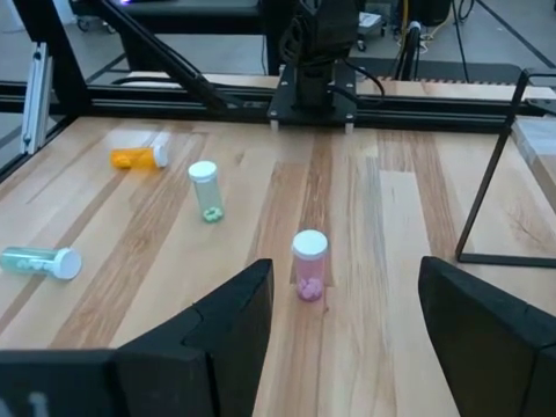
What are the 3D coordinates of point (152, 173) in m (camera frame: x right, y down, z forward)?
(-0.153, -0.044, 0.477)

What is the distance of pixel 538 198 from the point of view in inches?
15.79

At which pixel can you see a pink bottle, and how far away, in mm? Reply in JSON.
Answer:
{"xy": [308, 265], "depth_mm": 288}

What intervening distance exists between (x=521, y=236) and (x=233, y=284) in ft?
1.23

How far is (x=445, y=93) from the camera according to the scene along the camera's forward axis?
611mm

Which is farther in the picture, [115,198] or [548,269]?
[115,198]

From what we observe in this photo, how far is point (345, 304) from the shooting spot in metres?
0.31

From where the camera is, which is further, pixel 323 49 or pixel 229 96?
pixel 229 96

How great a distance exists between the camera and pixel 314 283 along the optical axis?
30.6 cm

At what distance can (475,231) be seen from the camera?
369 mm

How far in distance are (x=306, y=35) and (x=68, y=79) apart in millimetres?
352

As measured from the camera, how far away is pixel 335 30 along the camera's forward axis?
446 mm

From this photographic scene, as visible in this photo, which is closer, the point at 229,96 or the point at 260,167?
the point at 260,167

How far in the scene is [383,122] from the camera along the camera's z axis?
1.742 ft

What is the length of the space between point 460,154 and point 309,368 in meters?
0.35

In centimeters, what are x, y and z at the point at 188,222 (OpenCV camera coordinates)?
(-9.3, 1.5, 40.5)

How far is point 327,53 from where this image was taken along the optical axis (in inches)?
18.74

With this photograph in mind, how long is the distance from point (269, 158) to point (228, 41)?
3.22 meters
